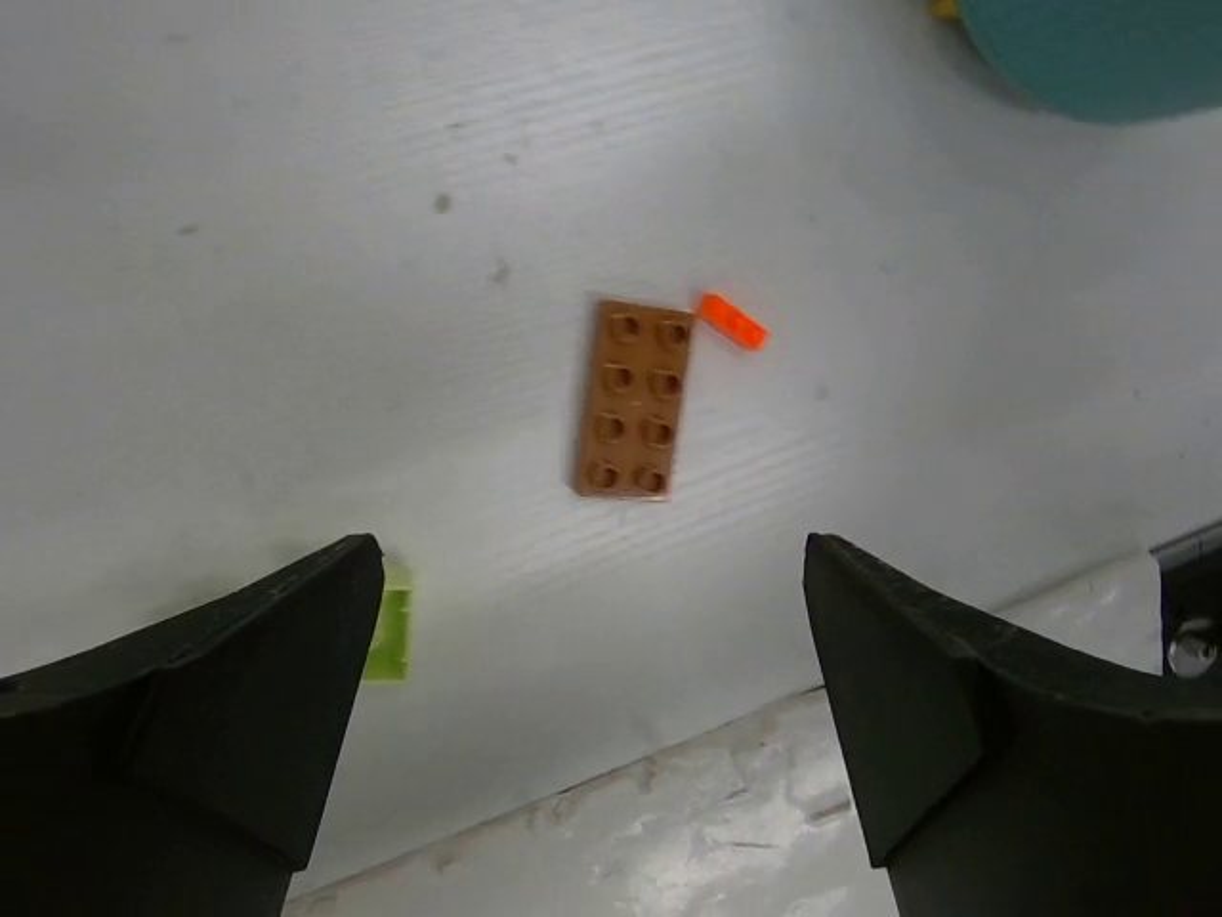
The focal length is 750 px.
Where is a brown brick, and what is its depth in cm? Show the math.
Pixel: (634, 398)
Opposite edges: (619, 497), (647, 306)
Apparent span = √((647 − 619)² + (497 − 306)²) = 193 px
Physical span ≈ 6.2 cm
Depth = focal length × physical span / apparent span = 750 × 6.2 / 193 = 24.1 cm
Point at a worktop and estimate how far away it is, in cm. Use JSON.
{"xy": [287, 230], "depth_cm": 21.3}
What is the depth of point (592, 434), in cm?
24.1
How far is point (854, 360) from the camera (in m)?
0.271
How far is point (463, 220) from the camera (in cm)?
22.5
